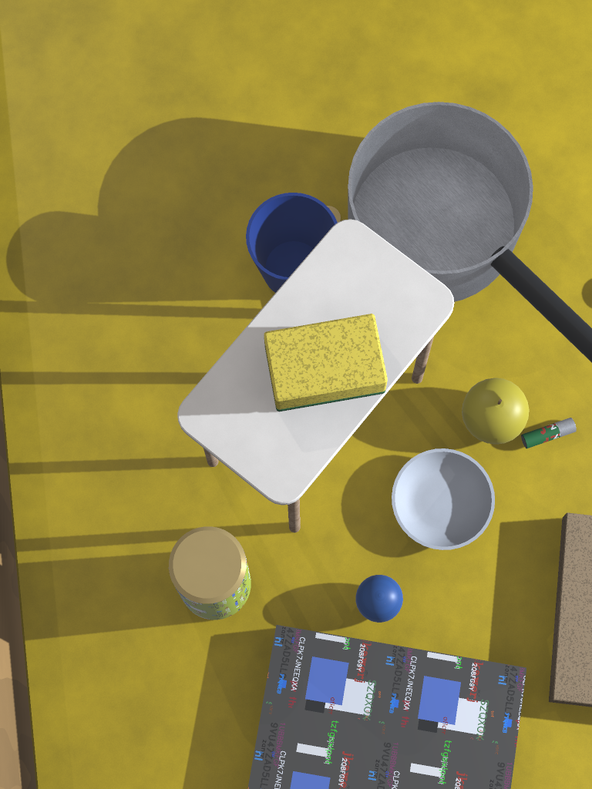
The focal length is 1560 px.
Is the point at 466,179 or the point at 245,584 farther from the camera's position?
the point at 466,179

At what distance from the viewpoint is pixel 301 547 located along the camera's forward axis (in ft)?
4.738

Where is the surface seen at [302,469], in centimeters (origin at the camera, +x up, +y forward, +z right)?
(-6.0, 125.0, 0.5)

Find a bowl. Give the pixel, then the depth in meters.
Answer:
[443,498], 1.451 meters

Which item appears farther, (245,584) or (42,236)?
(42,236)

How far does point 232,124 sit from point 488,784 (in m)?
0.680

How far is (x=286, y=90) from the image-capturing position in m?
1.564

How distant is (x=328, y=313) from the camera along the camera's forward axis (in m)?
1.283

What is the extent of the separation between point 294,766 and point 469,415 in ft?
1.154

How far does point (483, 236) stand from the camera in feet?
4.979

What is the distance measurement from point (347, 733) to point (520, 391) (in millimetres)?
347

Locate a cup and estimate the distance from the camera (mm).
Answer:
(286,234), 1504 mm

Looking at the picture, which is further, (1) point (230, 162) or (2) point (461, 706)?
(1) point (230, 162)

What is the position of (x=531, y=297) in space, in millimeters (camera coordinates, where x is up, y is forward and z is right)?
(88, 1401, 211)

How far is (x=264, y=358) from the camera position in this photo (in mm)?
1274

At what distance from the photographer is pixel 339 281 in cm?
129.1

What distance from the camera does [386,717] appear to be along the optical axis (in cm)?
137.9

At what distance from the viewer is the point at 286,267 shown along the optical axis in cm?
151.1

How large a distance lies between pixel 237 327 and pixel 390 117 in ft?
0.805
